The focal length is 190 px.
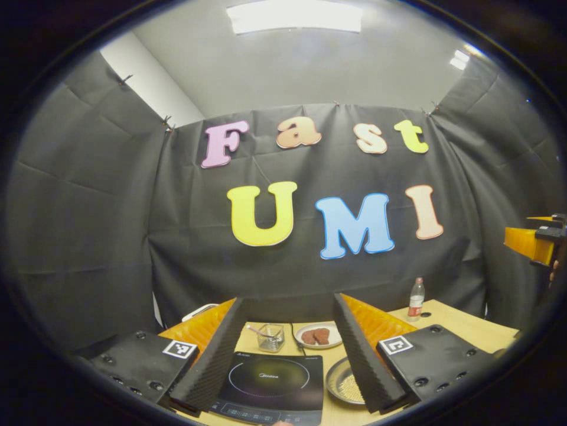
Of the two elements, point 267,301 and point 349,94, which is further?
point 349,94

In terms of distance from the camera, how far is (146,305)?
0.719 m

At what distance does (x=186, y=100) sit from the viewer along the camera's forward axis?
205.7 centimetres

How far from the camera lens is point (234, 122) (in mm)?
1160

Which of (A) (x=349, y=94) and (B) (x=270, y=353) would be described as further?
(A) (x=349, y=94)

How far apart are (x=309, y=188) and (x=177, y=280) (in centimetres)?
95.9

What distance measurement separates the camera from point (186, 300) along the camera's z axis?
0.884m

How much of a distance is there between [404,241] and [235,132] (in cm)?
127.2

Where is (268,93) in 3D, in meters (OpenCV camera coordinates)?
(-0.217, -1.991, 2.240)

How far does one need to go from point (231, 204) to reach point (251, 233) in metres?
0.214

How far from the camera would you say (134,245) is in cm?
78.6

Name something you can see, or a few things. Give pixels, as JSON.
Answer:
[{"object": "induction cooktop", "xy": [270, 381]}, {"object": "pot", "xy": [345, 387]}]

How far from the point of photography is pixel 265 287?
875 mm

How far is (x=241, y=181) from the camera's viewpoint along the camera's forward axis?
102.4 cm

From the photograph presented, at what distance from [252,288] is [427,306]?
0.957 metres

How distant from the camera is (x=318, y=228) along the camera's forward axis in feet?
3.020

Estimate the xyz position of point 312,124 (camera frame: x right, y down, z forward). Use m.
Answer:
(0.187, -0.640, 1.075)

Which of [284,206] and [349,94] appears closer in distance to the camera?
[284,206]
